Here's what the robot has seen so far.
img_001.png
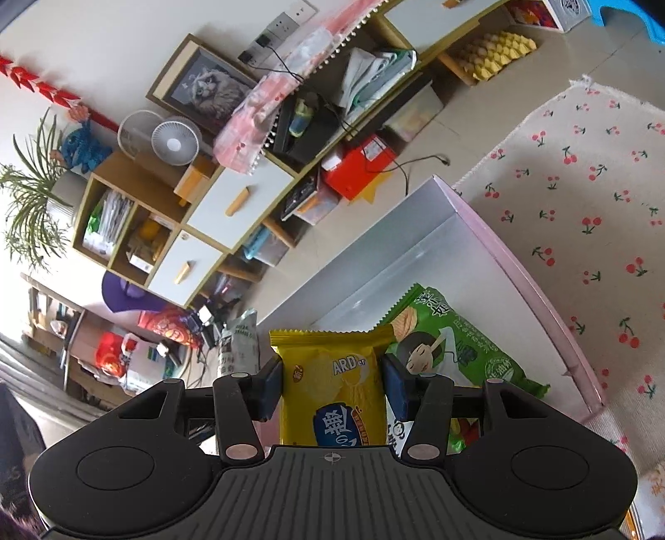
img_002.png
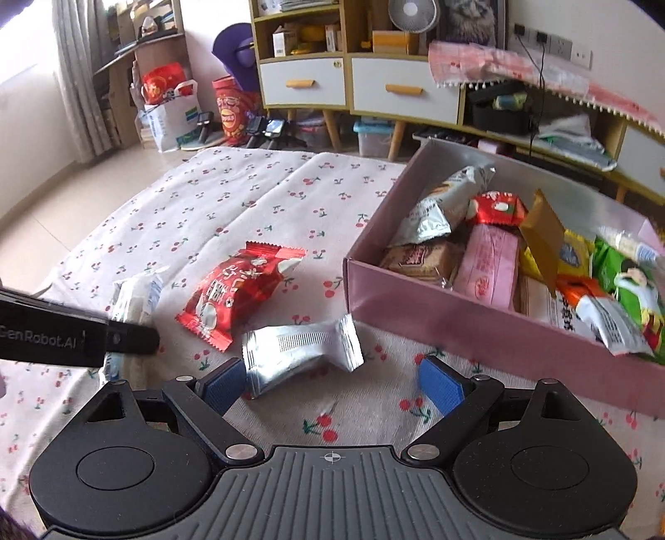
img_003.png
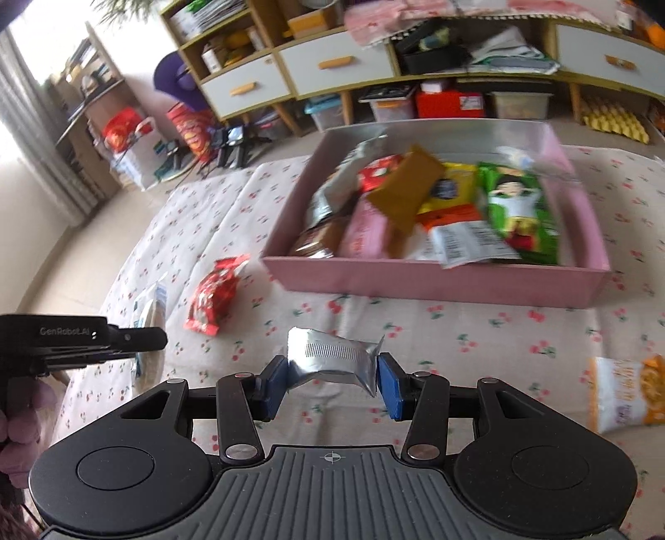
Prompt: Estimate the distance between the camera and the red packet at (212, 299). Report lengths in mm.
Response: 257mm

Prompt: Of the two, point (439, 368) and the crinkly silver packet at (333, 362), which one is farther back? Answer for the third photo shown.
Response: Point (439, 368)

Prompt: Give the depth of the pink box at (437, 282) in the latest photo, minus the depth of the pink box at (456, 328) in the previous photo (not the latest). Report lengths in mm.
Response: 53mm

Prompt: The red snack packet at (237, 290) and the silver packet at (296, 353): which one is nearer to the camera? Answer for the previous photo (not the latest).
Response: The silver packet

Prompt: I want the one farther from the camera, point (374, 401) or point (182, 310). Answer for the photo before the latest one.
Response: Point (182, 310)

